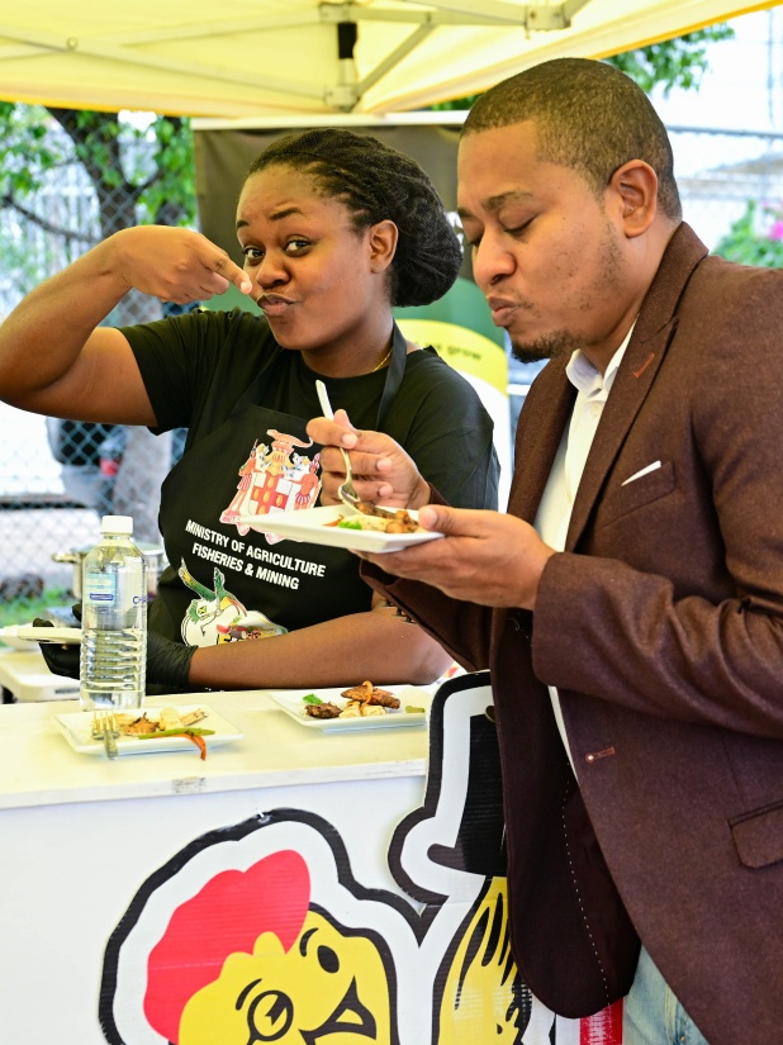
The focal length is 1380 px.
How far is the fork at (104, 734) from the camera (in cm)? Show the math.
Edge pixels: (110, 711), (110, 759)
Physical size: about 6.5 cm
Apparent size = 759 - 711 = 48 px
Distance = focal length * physical size / apparent size = 1380 * 6.5 / 48 = 186.9 cm
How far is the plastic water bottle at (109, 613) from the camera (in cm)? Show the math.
Edge pixels: (113, 515), (113, 710)
Physical size: about 29.8 cm
Apparent size = 710 - 515 = 195 px
Distance = focal length * physical size / apparent size = 1380 * 29.8 / 195 = 210.9 cm
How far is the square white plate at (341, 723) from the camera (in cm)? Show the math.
Edge pixels: (273, 701), (432, 696)
Physical size: about 24.1 cm
Apparent size = sqrt((432 - 273)^2 + (701 - 696)^2) = 159 px
Distance = focal length * physical size / apparent size = 1380 * 24.1 / 159 = 209.2 cm
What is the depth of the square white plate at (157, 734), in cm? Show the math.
Edge pixels: (64, 736), (234, 725)
Physical size: about 23.7 cm
Apparent size = sqrt((234 - 64)^2 + (736 - 725)^2) = 170 px
Distance = focal length * physical size / apparent size = 1380 * 23.7 / 170 = 192.4 cm
